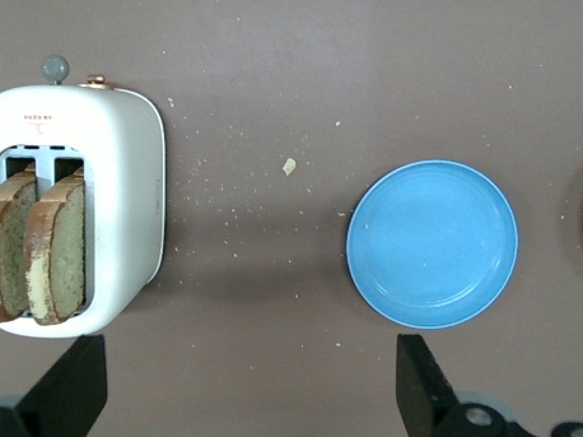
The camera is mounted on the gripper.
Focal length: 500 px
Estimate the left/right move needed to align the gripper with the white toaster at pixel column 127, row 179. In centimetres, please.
12.9 centimetres to the left
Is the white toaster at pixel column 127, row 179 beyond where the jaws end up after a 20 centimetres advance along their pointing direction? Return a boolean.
true
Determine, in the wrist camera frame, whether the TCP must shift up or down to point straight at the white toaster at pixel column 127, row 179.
up
